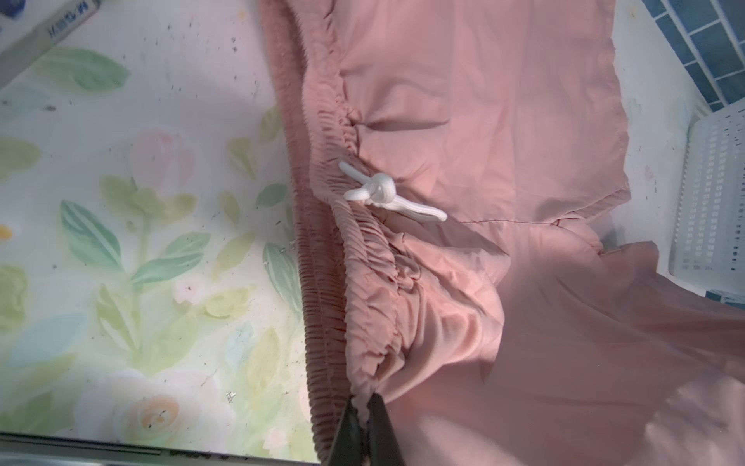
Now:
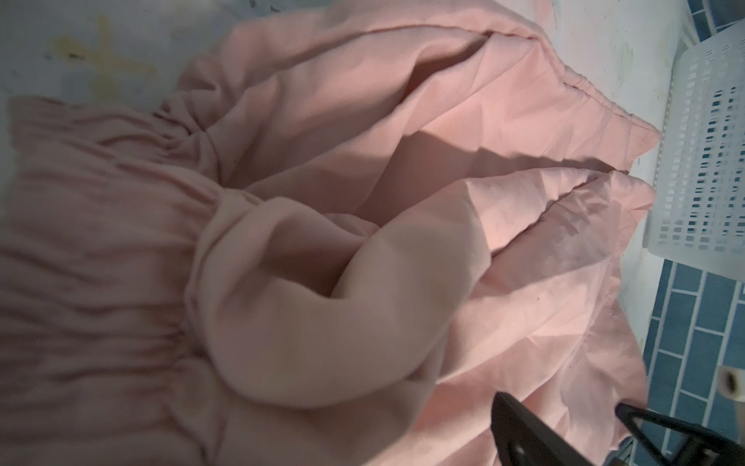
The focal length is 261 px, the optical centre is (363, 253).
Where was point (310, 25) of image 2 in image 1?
[442, 22]
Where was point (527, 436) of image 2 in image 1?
on the gripper
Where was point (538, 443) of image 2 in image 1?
on the gripper
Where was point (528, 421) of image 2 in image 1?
on the gripper
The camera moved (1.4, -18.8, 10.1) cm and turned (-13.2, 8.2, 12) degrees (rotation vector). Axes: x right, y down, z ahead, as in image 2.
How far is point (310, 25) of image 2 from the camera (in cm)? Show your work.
Same point in image 1: (442, 22)
Lens distortion: small, but non-square pixels can throw off triangulation
Estimated depth ≈ 10.2 cm
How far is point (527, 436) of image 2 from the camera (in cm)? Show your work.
Same point in image 1: it moves with the camera, so can't triangulate
Estimated depth ≈ 7.3 cm
